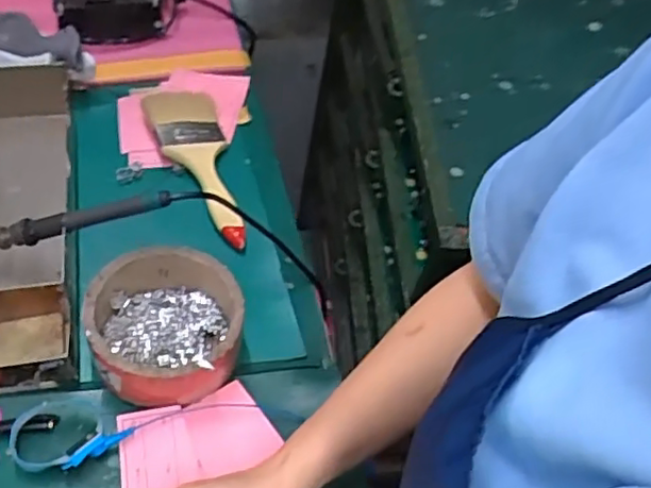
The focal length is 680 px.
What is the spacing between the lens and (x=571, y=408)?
0.806ft

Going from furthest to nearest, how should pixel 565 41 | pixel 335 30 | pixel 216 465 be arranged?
pixel 335 30
pixel 565 41
pixel 216 465

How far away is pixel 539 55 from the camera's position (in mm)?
975

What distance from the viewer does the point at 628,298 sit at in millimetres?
253

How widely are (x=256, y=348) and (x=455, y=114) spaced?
0.454 metres

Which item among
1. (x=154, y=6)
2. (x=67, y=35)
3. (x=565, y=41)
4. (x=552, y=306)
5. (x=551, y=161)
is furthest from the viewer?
(x=565, y=41)

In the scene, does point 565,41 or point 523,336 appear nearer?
point 523,336

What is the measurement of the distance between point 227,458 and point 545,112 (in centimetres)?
60.6

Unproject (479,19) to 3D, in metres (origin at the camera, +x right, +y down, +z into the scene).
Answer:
(0.187, -0.285, 1.021)

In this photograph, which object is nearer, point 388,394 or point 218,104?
point 388,394

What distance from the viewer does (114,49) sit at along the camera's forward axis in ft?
2.532

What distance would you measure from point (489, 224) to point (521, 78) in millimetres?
585

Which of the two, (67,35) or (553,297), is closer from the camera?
(553,297)

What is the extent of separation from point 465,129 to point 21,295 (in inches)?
22.45

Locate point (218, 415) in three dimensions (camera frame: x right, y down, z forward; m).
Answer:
(-0.081, 0.129, 0.500)

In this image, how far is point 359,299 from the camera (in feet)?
3.655

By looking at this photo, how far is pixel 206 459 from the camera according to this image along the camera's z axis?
0.486m

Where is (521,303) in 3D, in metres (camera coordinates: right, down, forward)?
(0.077, 0.027, 0.303)

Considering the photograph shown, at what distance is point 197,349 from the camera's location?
54.1 cm

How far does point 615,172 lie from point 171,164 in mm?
470

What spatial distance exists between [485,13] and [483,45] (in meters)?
0.072

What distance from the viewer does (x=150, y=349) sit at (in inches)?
20.72

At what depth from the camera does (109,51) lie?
0.768 metres
